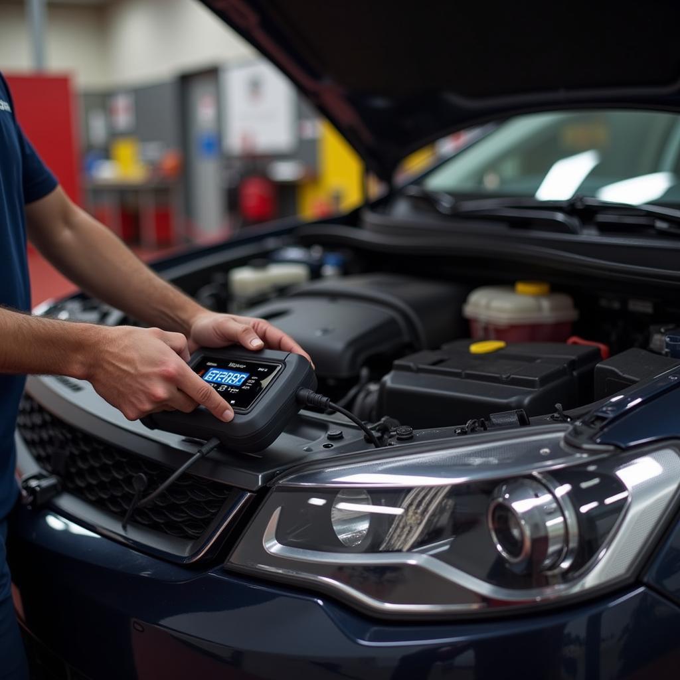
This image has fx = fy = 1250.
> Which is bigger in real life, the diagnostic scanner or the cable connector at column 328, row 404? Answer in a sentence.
The bigger of the two, the diagnostic scanner or the cable connector at column 328, row 404, is the diagnostic scanner.
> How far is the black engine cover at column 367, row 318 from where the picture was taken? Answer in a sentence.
The camera sees the black engine cover at column 367, row 318 at a depth of 1.90 metres.
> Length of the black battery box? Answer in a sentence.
Taking its longest dimension, the black battery box measures about 0.28 metres.
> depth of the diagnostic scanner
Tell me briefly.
The depth of the diagnostic scanner is 1.50 metres.
